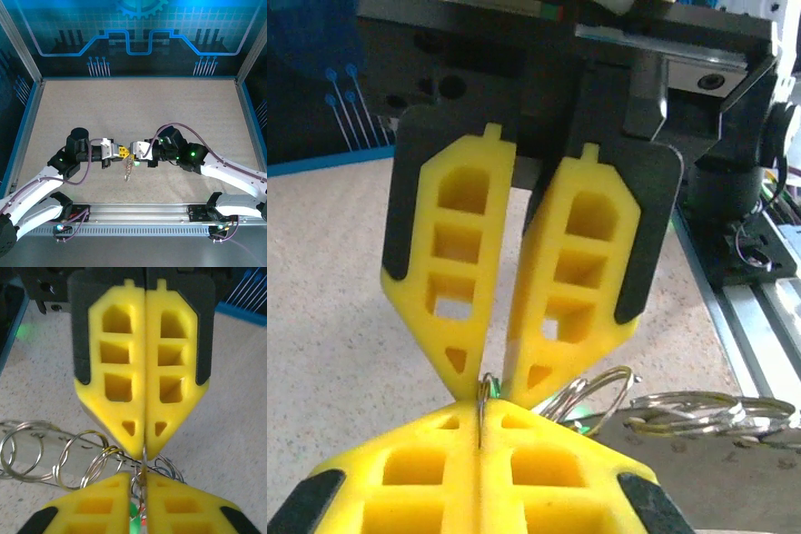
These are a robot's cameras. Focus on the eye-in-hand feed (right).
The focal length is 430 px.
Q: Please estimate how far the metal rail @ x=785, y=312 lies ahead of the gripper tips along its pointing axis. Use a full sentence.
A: The approach depth from the fingertips to the metal rail @ x=785, y=312 is about 8.8 inches.
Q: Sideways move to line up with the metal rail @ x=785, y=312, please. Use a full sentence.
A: The lateral move that lines the hand up with the metal rail @ x=785, y=312 is 9.5 inches to the right.
